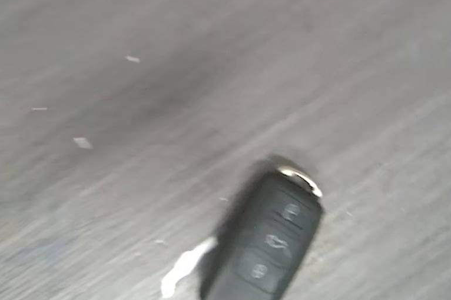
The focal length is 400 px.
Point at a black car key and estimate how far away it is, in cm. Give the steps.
Pixel: (262, 246)
Edges: (227, 227), (298, 267)
Apparent size = √((298 - 227)² + (267 - 227)²) = 81 px
True size ≈ 3.3 cm
Depth = focal length · true size / apparent size = 400 · 3.3 / 81 = 16.3 cm
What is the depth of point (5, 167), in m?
0.177
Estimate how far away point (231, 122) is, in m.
0.177
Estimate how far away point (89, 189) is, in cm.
17.8
